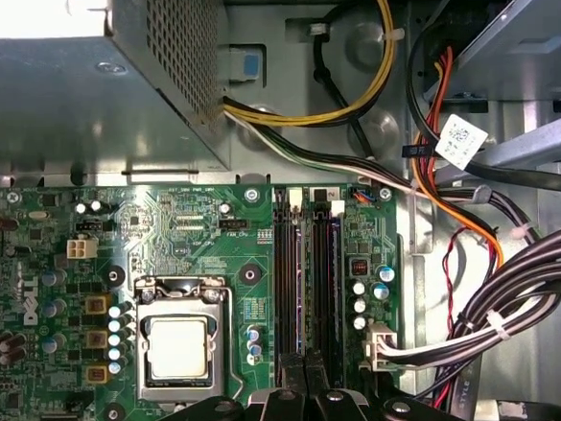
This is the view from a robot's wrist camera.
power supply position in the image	(x=101, y=81)
